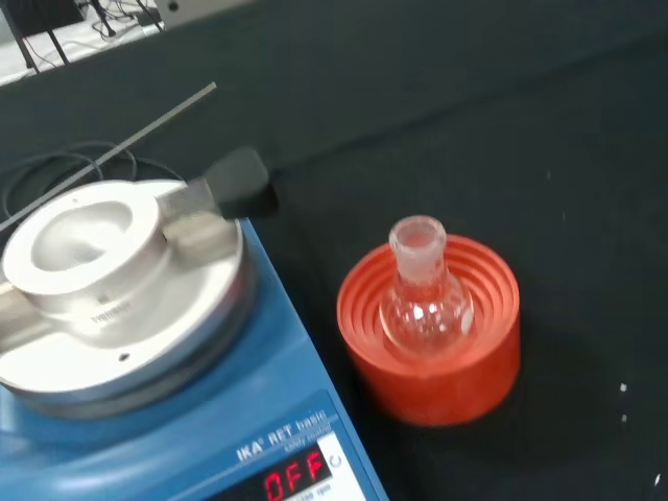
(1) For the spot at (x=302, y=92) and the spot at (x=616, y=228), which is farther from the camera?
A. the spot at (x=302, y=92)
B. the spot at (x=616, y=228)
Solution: A. the spot at (x=302, y=92)
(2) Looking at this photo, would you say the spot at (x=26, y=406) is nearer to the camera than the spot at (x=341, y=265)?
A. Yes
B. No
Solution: A. Yes
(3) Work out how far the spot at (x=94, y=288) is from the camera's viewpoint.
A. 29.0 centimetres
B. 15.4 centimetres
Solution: A. 29.0 centimetres
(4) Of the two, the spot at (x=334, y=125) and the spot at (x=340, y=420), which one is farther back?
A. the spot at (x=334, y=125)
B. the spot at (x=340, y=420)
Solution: A. the spot at (x=334, y=125)
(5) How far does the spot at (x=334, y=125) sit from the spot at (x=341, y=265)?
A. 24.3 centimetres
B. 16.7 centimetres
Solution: B. 16.7 centimetres
